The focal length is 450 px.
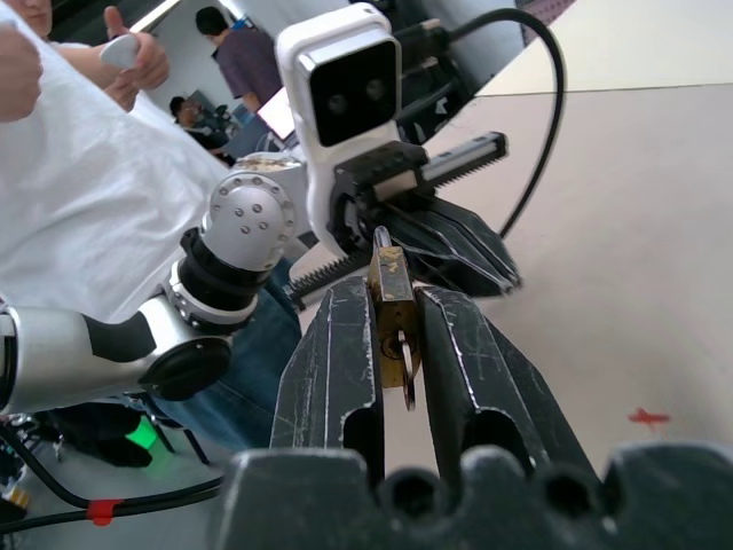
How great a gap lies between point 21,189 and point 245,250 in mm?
373

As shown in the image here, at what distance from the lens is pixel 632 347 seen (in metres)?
0.228

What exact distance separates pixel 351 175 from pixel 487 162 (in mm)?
63

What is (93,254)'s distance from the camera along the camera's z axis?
20.97 inches

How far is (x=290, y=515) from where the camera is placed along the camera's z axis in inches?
1.97

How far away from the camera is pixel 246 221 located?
0.280m

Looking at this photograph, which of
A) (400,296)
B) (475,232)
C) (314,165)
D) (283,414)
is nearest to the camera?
(283,414)

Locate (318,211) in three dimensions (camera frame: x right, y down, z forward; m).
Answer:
(-0.021, -0.032, 0.227)

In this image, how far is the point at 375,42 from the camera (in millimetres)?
176

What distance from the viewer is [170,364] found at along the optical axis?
1.006 feet

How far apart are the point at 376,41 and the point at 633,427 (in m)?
0.199

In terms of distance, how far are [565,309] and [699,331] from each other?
0.239 feet

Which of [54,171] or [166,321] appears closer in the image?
[166,321]

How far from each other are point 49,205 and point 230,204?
368 mm

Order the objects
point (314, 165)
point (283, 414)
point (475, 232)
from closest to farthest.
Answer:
point (283, 414) → point (475, 232) → point (314, 165)

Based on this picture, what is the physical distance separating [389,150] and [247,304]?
0.172 meters

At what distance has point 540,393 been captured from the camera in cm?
6.6

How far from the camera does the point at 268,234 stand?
28.8cm

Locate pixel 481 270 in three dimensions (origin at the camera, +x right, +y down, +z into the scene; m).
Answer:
(0.041, -0.002, 0.154)

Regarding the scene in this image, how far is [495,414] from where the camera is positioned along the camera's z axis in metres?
0.062

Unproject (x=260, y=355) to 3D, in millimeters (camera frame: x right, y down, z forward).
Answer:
(-139, 110, 629)

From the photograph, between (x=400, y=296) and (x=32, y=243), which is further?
(x=32, y=243)

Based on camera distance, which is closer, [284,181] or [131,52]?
[284,181]
